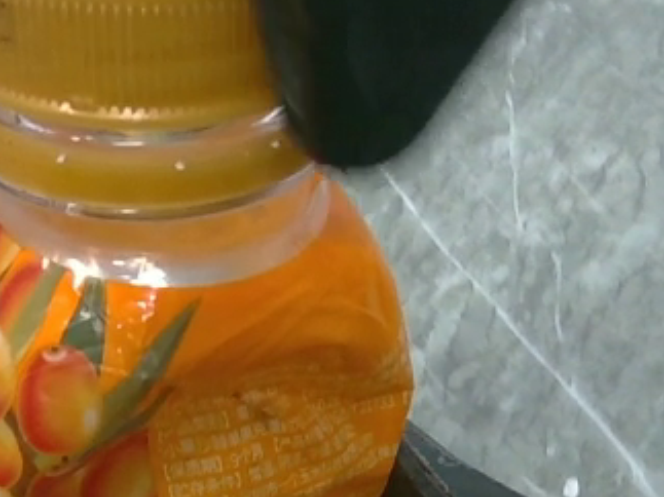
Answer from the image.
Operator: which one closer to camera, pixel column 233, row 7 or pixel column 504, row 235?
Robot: pixel column 233, row 7
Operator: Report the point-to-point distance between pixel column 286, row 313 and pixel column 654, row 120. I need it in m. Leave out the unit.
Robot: 0.381
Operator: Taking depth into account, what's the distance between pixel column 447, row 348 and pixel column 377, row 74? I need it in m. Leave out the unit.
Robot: 0.280
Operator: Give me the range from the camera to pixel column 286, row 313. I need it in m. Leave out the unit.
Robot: 0.084
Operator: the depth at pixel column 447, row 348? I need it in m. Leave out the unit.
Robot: 0.332
